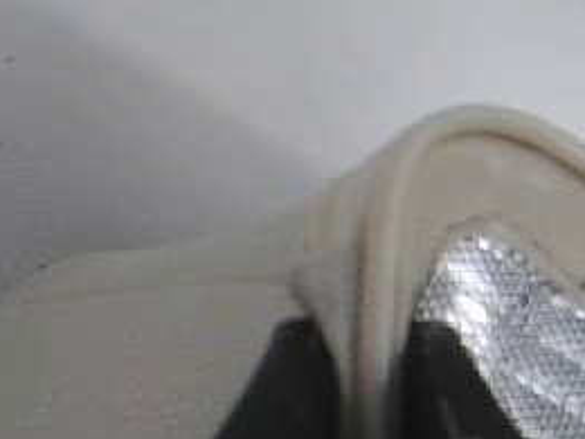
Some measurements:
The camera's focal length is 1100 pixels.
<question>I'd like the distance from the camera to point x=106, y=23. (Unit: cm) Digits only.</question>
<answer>26.5</answer>
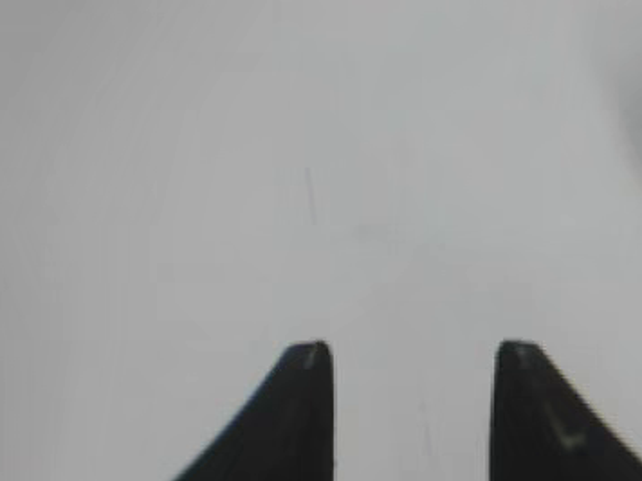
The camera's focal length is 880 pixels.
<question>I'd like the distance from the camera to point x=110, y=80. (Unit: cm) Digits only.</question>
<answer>55.6</answer>
